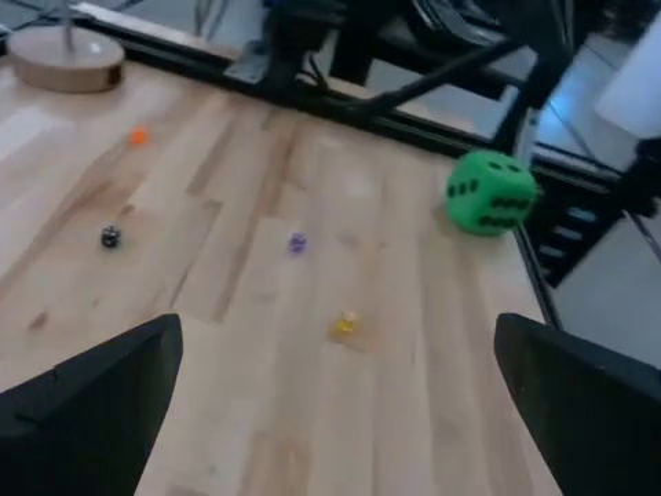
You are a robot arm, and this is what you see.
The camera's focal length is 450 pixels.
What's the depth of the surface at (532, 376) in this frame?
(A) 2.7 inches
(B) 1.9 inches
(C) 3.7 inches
C

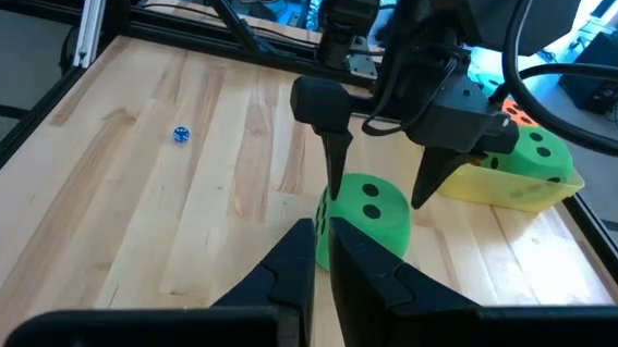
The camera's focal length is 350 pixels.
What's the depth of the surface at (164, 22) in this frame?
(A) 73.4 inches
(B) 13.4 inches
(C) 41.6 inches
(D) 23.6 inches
D

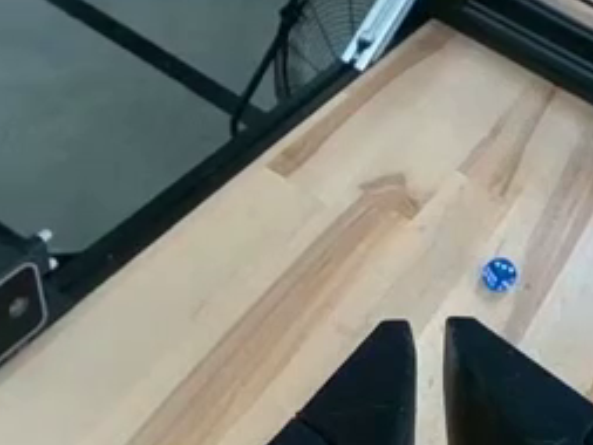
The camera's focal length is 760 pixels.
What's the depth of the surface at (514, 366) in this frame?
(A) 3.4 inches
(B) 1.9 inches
A

